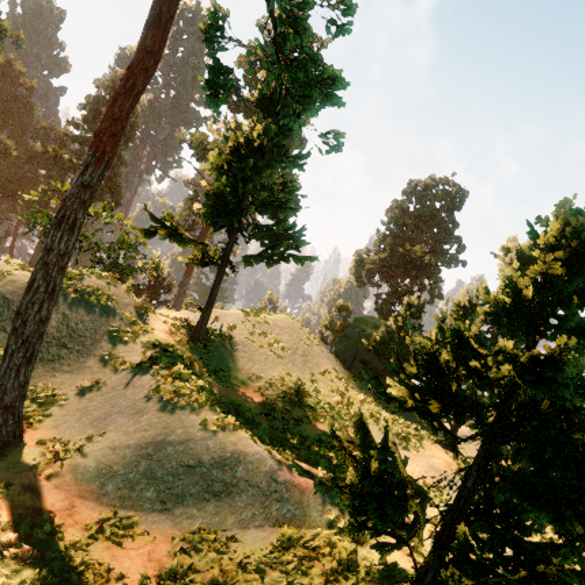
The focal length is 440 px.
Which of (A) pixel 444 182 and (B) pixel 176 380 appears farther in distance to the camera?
(A) pixel 444 182

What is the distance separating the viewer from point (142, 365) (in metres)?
15.4

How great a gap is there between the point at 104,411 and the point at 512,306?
1240 centimetres

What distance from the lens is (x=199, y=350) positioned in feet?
60.1

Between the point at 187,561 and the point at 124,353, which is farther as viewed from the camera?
the point at 124,353

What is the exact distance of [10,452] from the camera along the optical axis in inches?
448

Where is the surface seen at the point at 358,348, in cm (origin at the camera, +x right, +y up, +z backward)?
(427, -366, -2707)

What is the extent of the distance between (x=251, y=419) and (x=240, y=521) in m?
3.95

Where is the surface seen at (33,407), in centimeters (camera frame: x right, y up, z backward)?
(-760, -348, -1353)

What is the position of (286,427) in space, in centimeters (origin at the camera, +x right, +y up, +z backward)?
(-16, -478, -1496)

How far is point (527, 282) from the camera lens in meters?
3.85

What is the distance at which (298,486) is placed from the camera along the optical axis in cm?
1028

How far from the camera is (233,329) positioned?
20523mm

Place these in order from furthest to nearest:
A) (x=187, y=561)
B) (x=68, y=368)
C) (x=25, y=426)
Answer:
(x=68, y=368) > (x=25, y=426) > (x=187, y=561)

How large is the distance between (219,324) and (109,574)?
44.9 ft

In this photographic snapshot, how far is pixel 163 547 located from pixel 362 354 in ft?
63.1

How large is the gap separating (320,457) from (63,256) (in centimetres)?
885

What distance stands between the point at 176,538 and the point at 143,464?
2.11 m

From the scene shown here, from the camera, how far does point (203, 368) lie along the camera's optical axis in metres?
17.2

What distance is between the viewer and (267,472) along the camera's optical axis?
411 inches

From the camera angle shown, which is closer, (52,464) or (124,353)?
(52,464)

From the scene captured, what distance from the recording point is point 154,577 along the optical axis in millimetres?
8155

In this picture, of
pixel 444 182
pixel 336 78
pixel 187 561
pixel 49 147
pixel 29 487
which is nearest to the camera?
pixel 187 561
